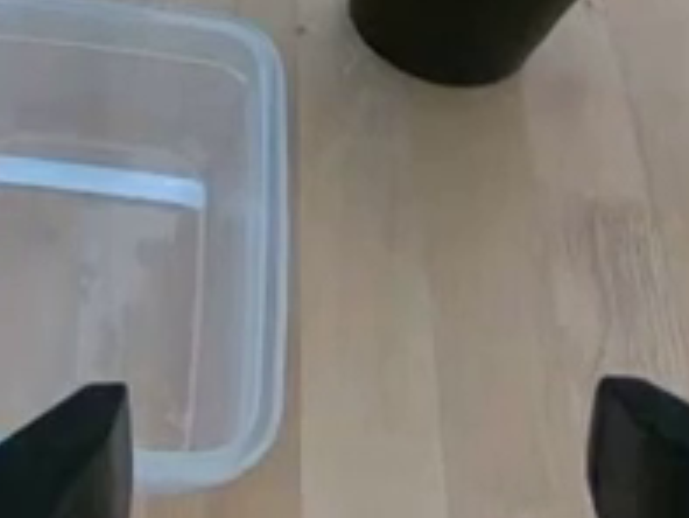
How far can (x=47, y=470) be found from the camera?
0.082 metres

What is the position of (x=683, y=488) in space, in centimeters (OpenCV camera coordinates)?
(2.6, 1.7, 8.9)

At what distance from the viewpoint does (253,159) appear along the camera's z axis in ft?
1.206

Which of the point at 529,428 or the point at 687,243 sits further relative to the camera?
the point at 687,243

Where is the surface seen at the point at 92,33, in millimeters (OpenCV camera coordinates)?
(-86, -77, 377)

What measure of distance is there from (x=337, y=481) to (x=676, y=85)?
249mm

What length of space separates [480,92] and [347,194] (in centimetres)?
8.4

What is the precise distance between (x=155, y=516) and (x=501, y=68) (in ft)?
0.767

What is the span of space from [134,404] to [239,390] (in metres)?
0.052

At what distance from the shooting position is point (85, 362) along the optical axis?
358 millimetres

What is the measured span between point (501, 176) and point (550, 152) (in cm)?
2.7

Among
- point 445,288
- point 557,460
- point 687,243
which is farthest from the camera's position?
point 687,243

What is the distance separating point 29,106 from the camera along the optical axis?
0.396 m

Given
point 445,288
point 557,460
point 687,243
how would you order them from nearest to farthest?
point 557,460
point 445,288
point 687,243

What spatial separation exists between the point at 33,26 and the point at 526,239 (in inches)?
7.69

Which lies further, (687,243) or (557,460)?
(687,243)

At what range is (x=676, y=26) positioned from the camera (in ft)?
1.715

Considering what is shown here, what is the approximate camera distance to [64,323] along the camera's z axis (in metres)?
0.364

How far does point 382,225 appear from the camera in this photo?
41.9cm

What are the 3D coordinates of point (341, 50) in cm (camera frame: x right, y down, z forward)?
(-0.2, -8.6, 46.6)

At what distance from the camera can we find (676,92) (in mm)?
496

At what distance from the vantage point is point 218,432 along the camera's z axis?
355 mm
